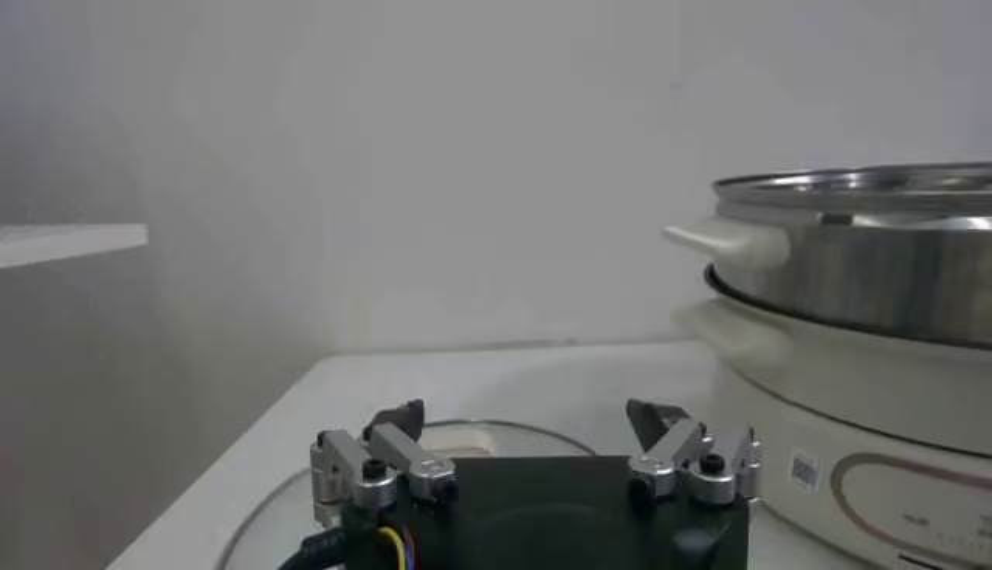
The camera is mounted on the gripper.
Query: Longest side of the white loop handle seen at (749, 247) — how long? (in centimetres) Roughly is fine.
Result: 8 cm
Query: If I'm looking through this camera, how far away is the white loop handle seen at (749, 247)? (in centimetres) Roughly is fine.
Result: 30 cm
